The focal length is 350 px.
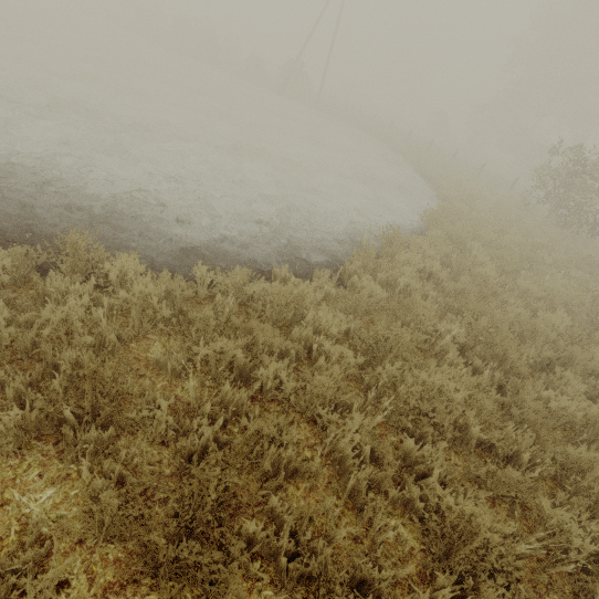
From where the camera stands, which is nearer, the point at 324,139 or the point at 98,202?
the point at 98,202

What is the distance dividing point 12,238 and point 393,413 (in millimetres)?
5107

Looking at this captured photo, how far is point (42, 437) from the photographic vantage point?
2.71 metres

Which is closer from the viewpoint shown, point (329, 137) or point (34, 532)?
point (34, 532)

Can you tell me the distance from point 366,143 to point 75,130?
18676mm

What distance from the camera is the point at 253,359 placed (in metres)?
3.98

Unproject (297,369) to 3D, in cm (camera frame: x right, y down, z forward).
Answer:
(-2, 81, 416)

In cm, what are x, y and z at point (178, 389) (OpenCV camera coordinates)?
(-117, 86, 343)

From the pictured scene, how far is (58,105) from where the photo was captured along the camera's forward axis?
9.92 meters

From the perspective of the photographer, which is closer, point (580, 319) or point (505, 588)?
point (505, 588)

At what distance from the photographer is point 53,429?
2727 mm

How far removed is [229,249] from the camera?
237 inches

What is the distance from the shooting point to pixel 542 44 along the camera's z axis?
112 ft

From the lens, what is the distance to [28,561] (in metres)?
2.08

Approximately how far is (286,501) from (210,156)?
997cm

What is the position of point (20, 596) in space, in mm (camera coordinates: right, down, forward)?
(-1575, 1669, 2029)

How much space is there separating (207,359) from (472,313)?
4.18 metres

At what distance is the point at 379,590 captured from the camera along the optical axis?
94.7 inches

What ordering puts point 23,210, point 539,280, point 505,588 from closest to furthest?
point 505,588 → point 23,210 → point 539,280

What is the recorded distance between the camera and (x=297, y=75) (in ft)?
104

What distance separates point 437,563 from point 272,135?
16.6 meters

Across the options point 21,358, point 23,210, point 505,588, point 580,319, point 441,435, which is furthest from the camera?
point 580,319
